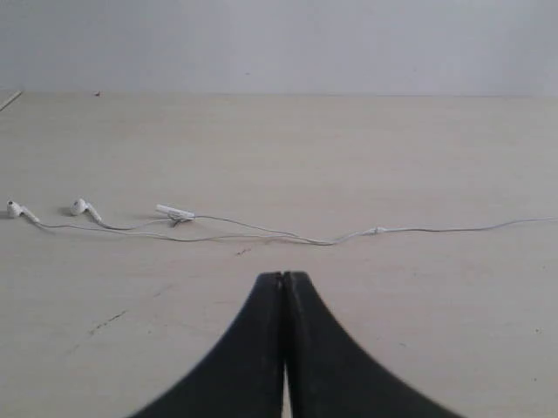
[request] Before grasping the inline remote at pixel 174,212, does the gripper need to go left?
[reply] yes
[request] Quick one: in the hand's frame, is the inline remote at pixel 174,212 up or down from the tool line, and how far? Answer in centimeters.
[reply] 9.8 cm down
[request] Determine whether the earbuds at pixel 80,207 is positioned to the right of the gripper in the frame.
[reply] no
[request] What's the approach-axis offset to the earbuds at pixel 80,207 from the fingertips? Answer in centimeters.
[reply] ~29.2 cm
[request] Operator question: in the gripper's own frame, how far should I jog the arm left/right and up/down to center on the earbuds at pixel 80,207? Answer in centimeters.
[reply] 19.6 cm left, 9.4 cm down
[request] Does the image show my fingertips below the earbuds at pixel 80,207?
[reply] yes
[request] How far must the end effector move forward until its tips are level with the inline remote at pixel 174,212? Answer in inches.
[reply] ~11.4 in
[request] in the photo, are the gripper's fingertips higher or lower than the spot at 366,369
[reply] higher
